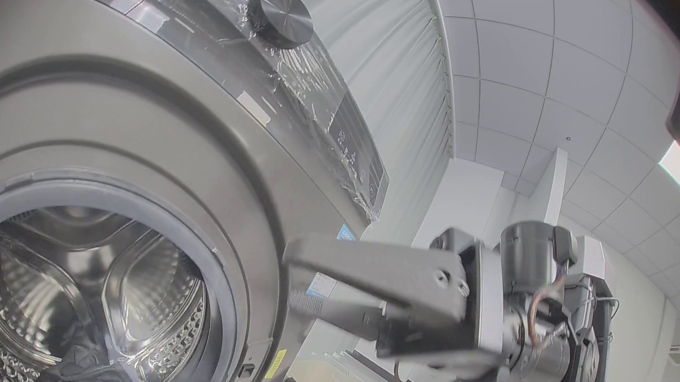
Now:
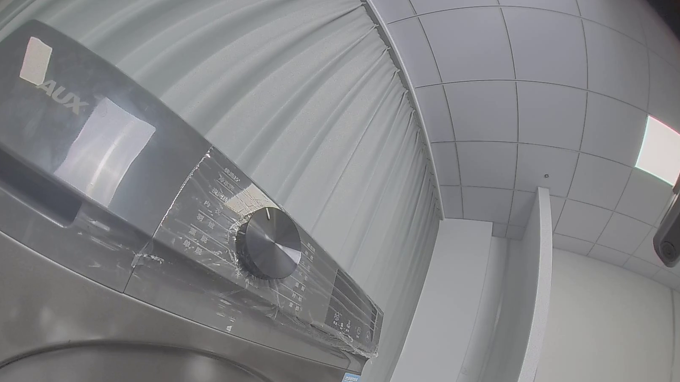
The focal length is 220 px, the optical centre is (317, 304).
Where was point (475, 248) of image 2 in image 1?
[481, 193]
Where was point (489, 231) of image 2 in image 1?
[499, 180]
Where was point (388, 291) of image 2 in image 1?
[387, 216]
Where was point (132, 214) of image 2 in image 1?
out of view
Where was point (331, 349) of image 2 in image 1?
[331, 176]
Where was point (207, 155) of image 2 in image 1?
out of view
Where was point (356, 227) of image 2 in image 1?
hidden
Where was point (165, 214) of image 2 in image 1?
out of view
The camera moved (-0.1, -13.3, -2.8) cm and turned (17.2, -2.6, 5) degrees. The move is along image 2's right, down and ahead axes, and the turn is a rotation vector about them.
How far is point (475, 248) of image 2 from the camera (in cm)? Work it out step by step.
Same point in image 1: (481, 193)
Lens distortion: too large to triangulate
Depth ≈ 240.5 cm
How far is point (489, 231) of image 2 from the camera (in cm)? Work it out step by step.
Same point in image 1: (499, 180)
Lens distortion: too large to triangulate
Depth ≈ 236.3 cm
